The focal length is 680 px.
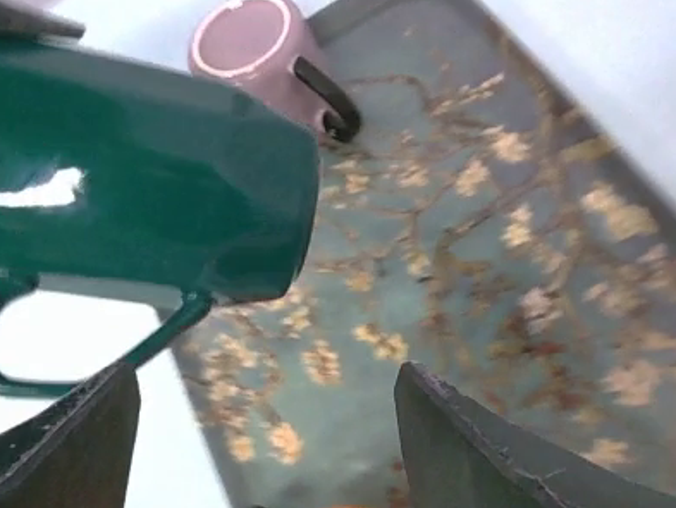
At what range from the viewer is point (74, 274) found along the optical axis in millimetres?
204

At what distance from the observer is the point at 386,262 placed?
0.444 meters

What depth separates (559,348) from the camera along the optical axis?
0.393m

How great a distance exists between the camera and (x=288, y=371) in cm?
42.8

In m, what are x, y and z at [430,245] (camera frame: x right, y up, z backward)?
(0.058, 0.005, -0.441)

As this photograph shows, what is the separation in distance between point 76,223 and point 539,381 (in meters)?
0.283

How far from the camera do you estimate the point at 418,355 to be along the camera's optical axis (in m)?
0.411

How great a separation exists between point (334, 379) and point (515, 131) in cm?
20.3

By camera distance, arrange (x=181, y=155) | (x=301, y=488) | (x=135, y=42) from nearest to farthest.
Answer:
(x=181, y=155)
(x=301, y=488)
(x=135, y=42)

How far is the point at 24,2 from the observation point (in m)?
0.707

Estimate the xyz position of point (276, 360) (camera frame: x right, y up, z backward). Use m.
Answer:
(-0.041, -0.070, -0.434)

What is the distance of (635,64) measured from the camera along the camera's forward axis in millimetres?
469

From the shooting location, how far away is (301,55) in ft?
1.458

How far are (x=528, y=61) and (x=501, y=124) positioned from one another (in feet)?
0.160

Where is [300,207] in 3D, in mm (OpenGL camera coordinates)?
(-13, 15, -217)

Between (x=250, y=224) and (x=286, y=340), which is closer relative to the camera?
(x=250, y=224)

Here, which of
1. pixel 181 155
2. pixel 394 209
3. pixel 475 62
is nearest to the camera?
pixel 181 155

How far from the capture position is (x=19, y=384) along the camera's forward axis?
0.653ft

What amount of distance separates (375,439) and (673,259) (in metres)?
0.199

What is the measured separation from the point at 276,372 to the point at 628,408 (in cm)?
20.5

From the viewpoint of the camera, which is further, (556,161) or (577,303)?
(556,161)

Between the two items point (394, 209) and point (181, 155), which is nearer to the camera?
point (181, 155)

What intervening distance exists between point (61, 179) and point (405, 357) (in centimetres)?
26.6
